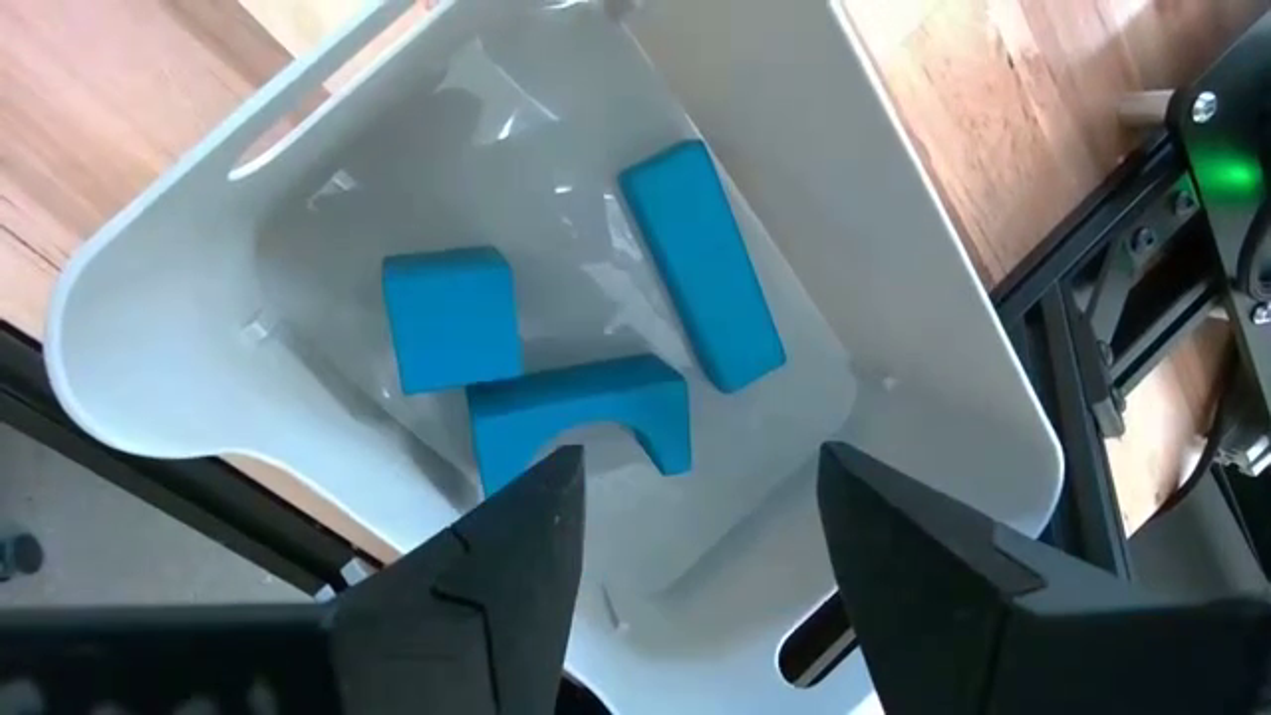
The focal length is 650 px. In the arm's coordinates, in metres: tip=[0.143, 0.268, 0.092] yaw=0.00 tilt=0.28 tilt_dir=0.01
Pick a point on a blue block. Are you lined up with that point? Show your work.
Blue block: at (672, 189)
Where the gripper would land: (592, 310)
Offset right in the image ≈ 0.022 m
Offset up in the image ≈ 0.036 m
Image right, in the arm's axes = (cos(yaw), sin(yaw)) = (cos(0.00), sin(0.00)) = (1.000, 0.000)
Image up, in the arm's axes = (-sin(yaw), cos(yaw)) = (0.000, 1.000)
Move = offset right × image right + offset up × image up = 0.022 × (1.000, 0.000) + 0.036 × (0.000, 1.000) = (0.022, 0.036) m
Goal = tip + move = (0.143, 0.268) + (0.022, 0.036) = (0.165, 0.304) m
Length of the move = √(0.022² + 0.036²) = 0.042 m
Lined up (within 0.02 m)? 0.042 ≥ 0.02, so no
